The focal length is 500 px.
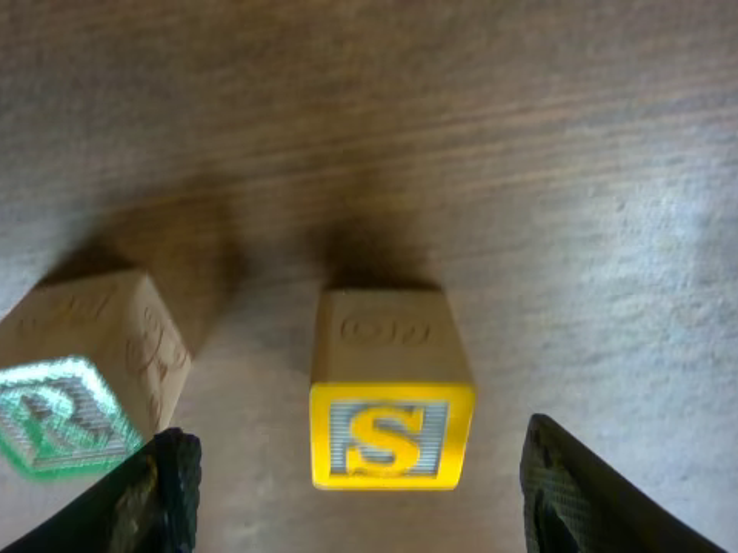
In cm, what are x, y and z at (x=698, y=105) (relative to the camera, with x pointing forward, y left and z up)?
(9.7, -6.2, 3.2)

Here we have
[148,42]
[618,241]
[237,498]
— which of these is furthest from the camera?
[237,498]

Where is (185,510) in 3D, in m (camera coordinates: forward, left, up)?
(0.091, 0.034, -0.044)

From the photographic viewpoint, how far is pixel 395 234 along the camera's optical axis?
0.109m

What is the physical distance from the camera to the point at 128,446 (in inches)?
3.82

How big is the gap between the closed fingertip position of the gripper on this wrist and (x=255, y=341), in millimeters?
40

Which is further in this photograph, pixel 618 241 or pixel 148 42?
pixel 618 241

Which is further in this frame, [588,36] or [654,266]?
[654,266]

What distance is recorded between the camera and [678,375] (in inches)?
5.20

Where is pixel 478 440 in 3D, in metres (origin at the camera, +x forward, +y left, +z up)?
(0.143, -0.031, -0.047)

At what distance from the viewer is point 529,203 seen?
106 mm

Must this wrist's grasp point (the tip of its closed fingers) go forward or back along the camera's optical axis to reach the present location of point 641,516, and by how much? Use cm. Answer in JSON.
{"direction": "back", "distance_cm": 3.0}

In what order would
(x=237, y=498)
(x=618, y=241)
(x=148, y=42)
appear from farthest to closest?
(x=237, y=498), (x=618, y=241), (x=148, y=42)

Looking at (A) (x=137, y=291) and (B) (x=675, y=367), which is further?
(B) (x=675, y=367)

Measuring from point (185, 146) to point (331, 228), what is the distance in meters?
0.034

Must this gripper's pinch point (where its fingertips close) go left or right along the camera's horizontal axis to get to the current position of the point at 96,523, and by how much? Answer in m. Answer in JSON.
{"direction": "left", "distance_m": 0.029}

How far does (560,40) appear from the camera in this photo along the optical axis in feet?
0.296

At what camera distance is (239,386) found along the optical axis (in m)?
0.130

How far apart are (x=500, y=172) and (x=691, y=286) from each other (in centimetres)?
5.5

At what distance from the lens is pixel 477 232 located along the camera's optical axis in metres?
0.109

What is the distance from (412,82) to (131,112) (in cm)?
5.4

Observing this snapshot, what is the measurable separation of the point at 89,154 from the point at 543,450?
0.338 feet

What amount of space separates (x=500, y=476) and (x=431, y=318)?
0.073 m

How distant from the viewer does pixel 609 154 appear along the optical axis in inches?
3.98

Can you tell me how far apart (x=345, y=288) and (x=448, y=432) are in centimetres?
3.9

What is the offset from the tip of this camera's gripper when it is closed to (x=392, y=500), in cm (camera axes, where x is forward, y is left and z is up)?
(6.2, -1.3, -3.6)

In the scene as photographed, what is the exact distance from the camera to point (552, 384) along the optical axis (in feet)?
0.436
